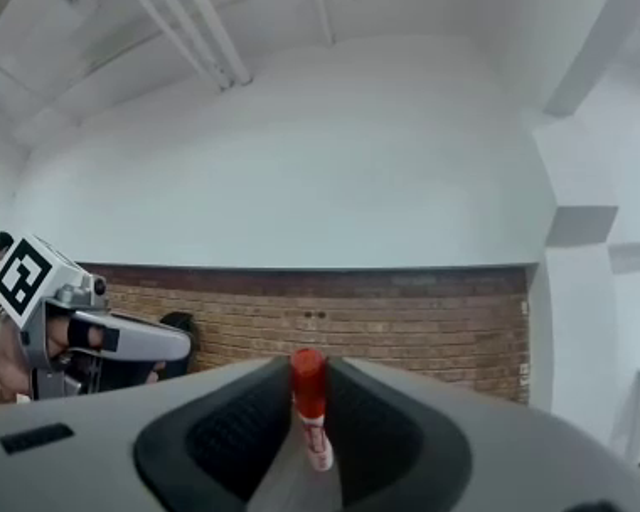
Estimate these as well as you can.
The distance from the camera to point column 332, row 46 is 1.54 metres.
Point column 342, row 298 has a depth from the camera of 1.29 metres.
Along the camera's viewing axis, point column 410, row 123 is 1.27 metres out.
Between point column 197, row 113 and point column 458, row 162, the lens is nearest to point column 458, row 162.
